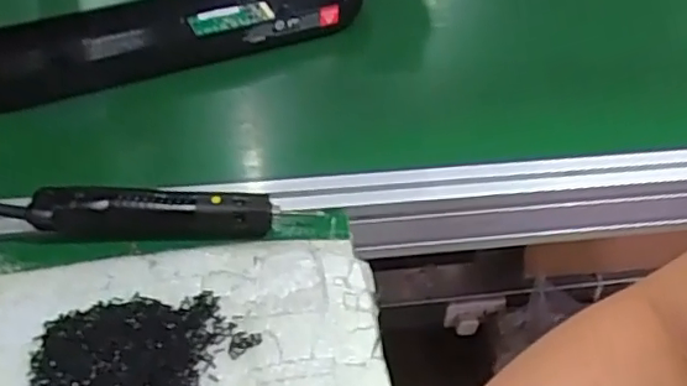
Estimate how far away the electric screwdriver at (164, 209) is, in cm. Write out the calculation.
Edge pixels: (27, 212), (272, 212)
Real span across the view ≈ 20.5 cm
Span in the image = 272 - 27 = 245 px
Focal length ≈ 690 px
Distance from the camera = focal length * real span / span in the image = 690 * 20.5 / 245 = 57.7 cm
